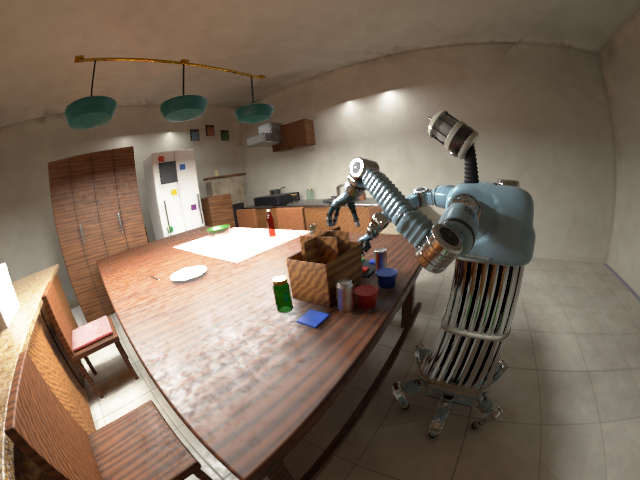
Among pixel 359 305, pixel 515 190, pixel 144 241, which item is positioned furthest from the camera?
pixel 144 241

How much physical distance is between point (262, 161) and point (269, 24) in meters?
3.463

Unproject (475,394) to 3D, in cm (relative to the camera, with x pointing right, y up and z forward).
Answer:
(78.6, -78.1, 87.6)

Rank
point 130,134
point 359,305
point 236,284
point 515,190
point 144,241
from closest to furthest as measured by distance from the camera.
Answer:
point 515,190
point 359,305
point 236,284
point 144,241
point 130,134

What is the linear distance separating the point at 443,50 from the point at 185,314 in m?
4.523

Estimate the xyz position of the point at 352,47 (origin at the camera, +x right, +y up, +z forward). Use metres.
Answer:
(0.505, 2.989, 2.926)

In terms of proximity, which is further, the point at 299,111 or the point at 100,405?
the point at 299,111

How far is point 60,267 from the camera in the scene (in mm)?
2411

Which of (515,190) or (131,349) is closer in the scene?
(515,190)

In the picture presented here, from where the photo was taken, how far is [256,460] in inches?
14.21

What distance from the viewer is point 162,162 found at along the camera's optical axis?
3.021 metres

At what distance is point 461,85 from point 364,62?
5.638 feet

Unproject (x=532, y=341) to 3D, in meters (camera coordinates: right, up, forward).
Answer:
(1.760, -0.840, 1.340)

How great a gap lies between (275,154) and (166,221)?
2.852m

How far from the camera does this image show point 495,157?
278.8 cm

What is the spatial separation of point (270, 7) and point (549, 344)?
4.230 meters

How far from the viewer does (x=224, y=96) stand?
4.316 metres

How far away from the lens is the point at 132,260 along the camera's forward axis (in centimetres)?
208.7

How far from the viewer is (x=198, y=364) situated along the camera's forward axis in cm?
68.0

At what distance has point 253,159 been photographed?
5.552 meters

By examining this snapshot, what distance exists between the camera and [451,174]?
128.66 inches

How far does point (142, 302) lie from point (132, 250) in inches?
81.67

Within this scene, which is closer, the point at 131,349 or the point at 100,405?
the point at 100,405
